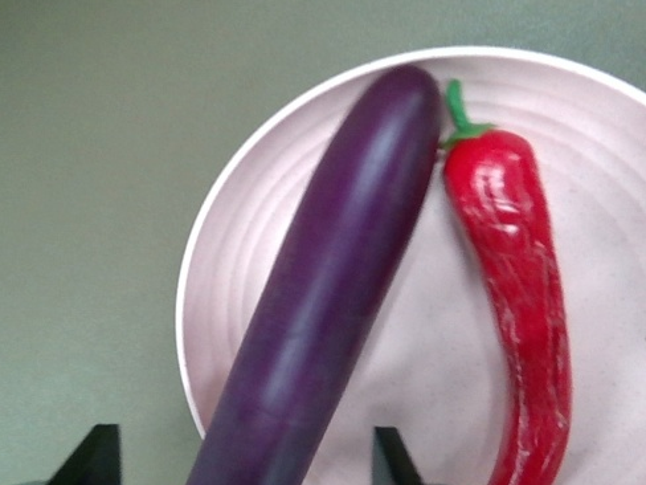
[INFO] camera-to-matt pink plate at (x=633, y=164) distance: 6.4 inches
[INFO] the matt pink plate at (x=633, y=164) left/right of gripper: right
